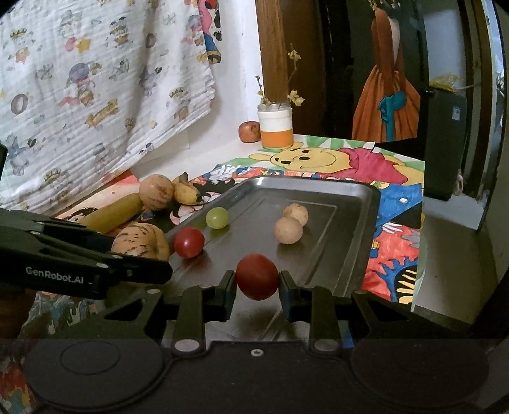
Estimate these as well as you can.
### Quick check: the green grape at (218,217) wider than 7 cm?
no

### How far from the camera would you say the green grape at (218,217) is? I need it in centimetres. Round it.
27 cm

